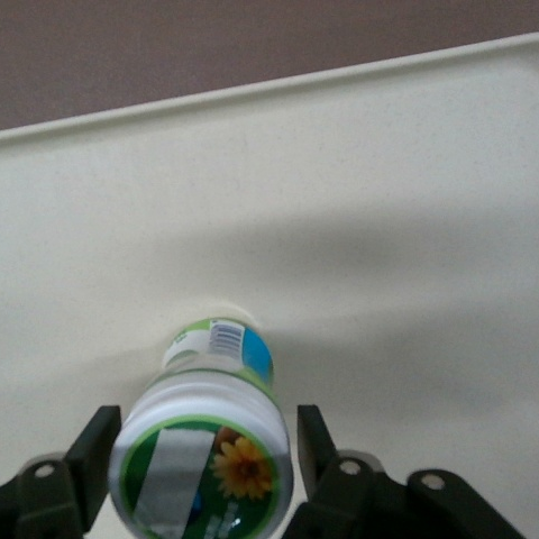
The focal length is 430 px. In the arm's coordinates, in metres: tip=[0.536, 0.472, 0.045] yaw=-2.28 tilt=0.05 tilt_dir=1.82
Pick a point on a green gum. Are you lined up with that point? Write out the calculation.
Green gum: at (206, 432)
Spot straight below the gripper: (210, 418)
Gap right in the picture ≈ 0.002 m
Gap up in the picture ≈ 0.014 m (as if seen from straight overhead; perspective puts the point's pixel below the landing spot)
Picture right, in the arm's axes = (cos(yaw), sin(yaw)) = (cos(-2.28), sin(-2.28)) = (-0.651, -0.759)
Picture up, in the arm's axes = (-sin(yaw), cos(yaw)) = (0.759, -0.651)
Move = gap right × picture right + gap up × picture up = 0.002 × (-0.651, -0.759) + 0.014 × (0.759, -0.651) = (0.009, -0.011) m
Goal = tip + move = (0.536, 0.472) + (0.009, -0.011) = (0.545, 0.461) m
Length of the move = √(0.009² + (-0.011)²) = 0.014 m
Lined up (within 0.02 m)? 0.014 < 0.02, so yes
